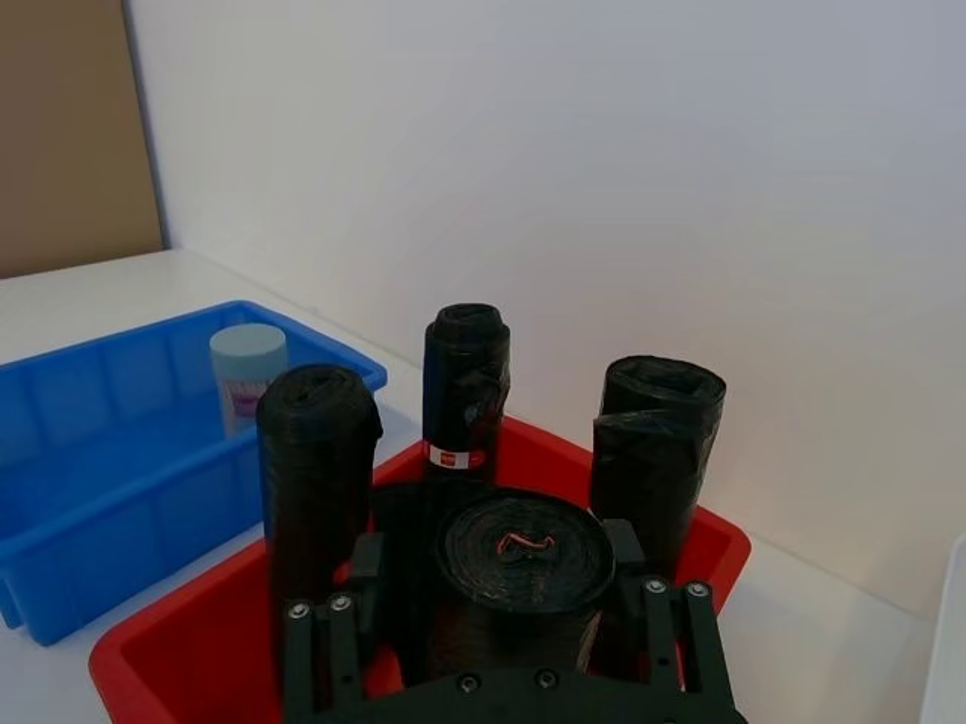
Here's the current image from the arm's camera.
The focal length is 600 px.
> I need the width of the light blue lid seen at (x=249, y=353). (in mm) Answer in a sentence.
I'd estimate 47 millimetres.
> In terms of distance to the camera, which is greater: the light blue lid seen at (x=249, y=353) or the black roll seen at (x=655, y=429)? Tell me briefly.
the light blue lid
